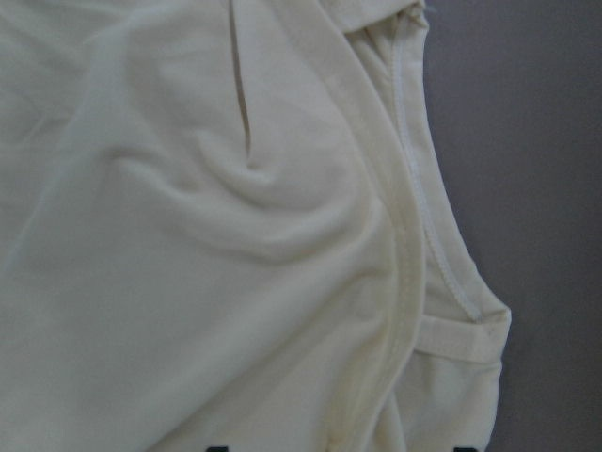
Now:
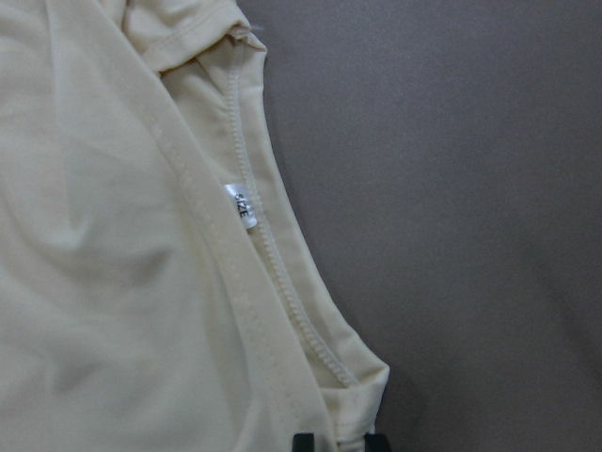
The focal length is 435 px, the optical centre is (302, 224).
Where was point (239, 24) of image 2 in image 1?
[417, 3]
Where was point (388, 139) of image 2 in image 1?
[523, 128]
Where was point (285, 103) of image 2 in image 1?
[439, 80]
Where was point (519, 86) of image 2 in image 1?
out of view
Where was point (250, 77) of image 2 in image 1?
[413, 52]
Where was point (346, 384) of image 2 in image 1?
[475, 320]
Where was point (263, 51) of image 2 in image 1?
[426, 29]
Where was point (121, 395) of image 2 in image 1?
[299, 310]
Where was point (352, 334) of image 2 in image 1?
[480, 280]
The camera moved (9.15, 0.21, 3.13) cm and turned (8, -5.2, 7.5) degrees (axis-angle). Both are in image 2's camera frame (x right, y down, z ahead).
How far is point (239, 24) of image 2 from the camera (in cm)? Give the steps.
Same point in image 1: (417, 3)
Lens distortion: small
With the camera's turn undone = (417, 3) rotated by (-8, 5.2, -7.5) degrees = (427, 56)
Disparity in x = 427 - 239 = 188 px
Pixels from centre = 427 - 302 = 125 px
Depth = (focal length * move right - pixels from centre * move ahead) / disparity = (435 * 9.15 - 125 * 3.13) / 188 = (3980.25 - 391.25) / 188 = 3589 / 188 = 19.1 cm
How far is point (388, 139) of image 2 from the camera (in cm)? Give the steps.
Same point in image 1: (523, 128)
Lens distortion: small
With the camera's turn undone = (523, 128) rotated by (-8, 5.2, -7.5) degrees = (557, 156)
Disparity in x = 557 - 388 = 169 px
Pixels from centre = 557 - 302 = 255 px
Depth = (focal length * move right - pixels from centre * move ahead) / disparity = (435 * 9.15 - 255 * 3.13) / 169 = (3980.25 - 798.15) / 169 = 3182.1 / 169 = 18.8 cm
